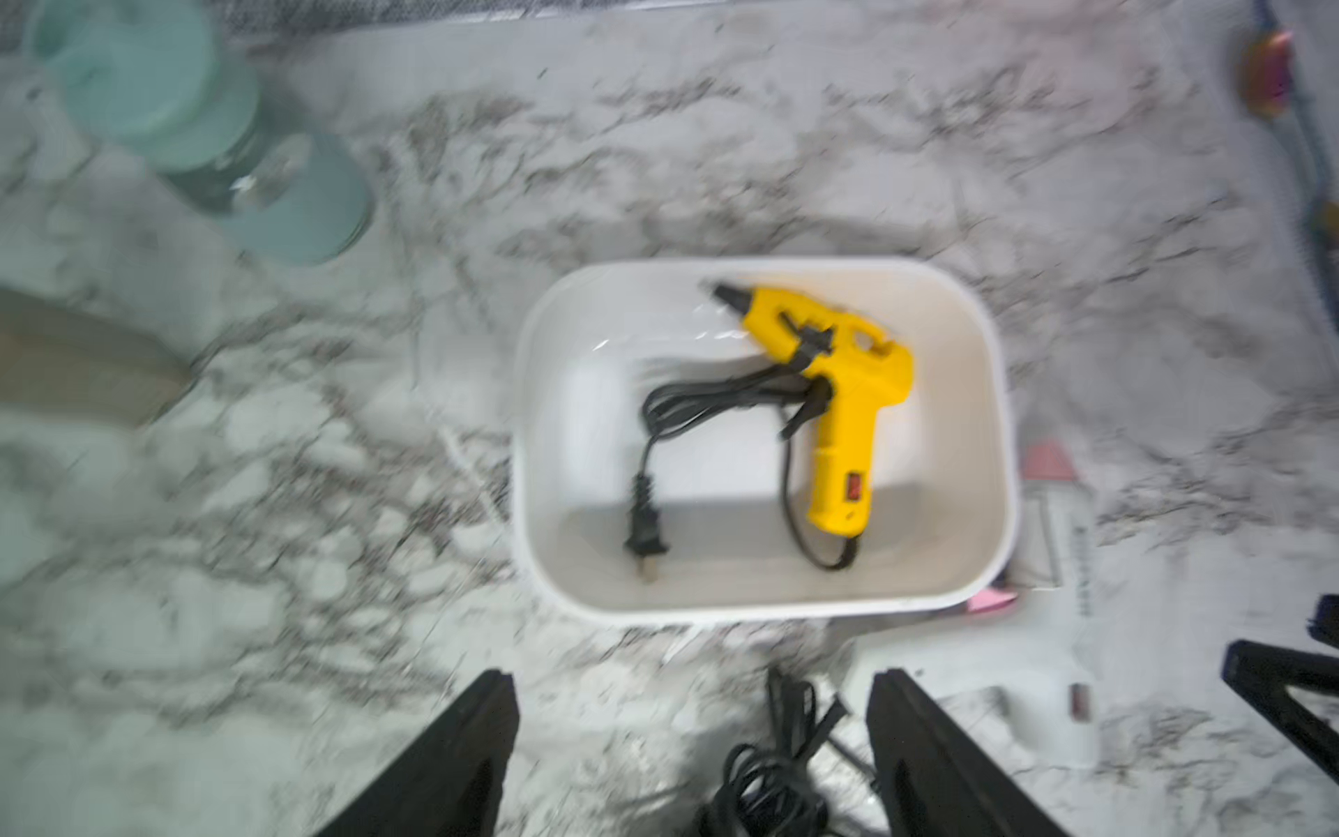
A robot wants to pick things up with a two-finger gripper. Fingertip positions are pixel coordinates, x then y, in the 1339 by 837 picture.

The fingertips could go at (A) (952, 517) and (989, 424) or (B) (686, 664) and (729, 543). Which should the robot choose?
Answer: B

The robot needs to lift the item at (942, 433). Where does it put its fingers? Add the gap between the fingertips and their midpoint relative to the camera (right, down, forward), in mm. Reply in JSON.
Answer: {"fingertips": [[770, 501], [885, 483]], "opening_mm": 69, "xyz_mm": [85, 36, 274]}

